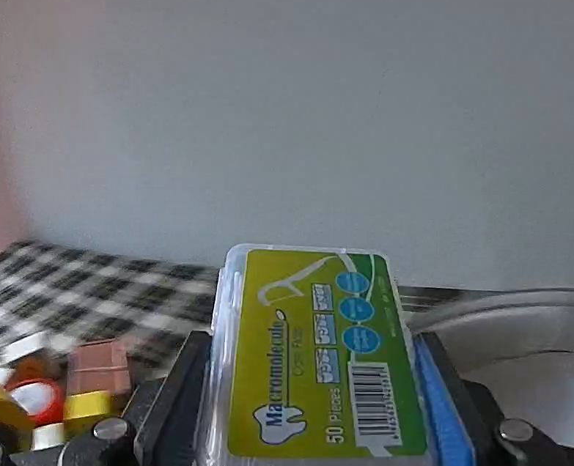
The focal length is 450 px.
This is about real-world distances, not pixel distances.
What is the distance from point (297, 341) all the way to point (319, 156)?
1.068 ft

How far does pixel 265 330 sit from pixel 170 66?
0.411 m

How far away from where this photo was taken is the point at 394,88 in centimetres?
36.2

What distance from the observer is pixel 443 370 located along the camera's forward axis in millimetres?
94

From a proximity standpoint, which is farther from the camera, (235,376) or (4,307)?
(4,307)

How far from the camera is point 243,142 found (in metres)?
0.442

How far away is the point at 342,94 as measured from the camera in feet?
1.260

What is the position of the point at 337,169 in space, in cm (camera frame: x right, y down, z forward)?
(4.7, -5.9, 41.2)

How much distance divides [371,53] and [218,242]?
26.1cm

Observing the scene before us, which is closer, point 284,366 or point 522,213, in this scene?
point 284,366

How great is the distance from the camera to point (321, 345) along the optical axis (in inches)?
4.10

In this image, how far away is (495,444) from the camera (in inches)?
2.75

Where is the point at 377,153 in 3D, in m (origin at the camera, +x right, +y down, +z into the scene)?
(0.080, -0.071, 0.390)

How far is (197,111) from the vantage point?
0.451m

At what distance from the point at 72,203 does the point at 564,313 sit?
594 mm

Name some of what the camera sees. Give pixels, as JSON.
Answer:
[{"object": "clear floss-pick box", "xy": [317, 374]}]

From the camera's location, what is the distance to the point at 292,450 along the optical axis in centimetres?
8.3

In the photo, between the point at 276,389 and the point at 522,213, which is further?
the point at 522,213
